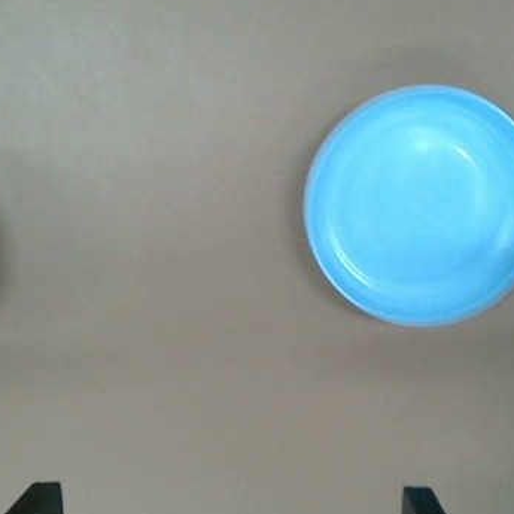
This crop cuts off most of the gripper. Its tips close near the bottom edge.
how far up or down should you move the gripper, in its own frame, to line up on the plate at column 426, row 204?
Up by 0.092 metres.
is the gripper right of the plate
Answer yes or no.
No.
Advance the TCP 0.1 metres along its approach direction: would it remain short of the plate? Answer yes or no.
Yes.
